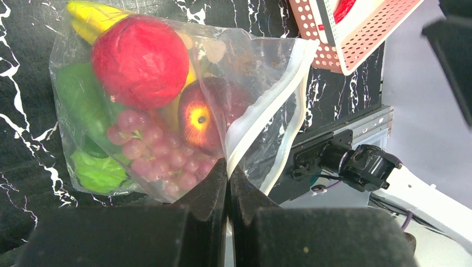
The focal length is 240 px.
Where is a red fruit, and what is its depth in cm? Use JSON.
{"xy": [139, 55], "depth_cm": 18.2}
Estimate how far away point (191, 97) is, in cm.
20.8
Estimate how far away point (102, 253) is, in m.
0.029
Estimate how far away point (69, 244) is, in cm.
3.0
